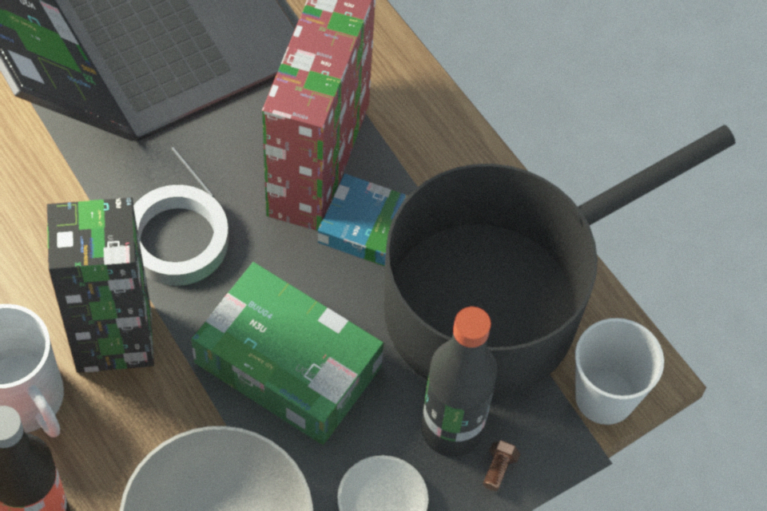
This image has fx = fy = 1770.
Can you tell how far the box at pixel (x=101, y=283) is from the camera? Roughly 1.56m
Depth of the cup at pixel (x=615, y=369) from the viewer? Roughly 1.73m
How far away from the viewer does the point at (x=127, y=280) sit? Roughly 1.56m
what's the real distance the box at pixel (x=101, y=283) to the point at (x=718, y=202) Roughly 1.52m
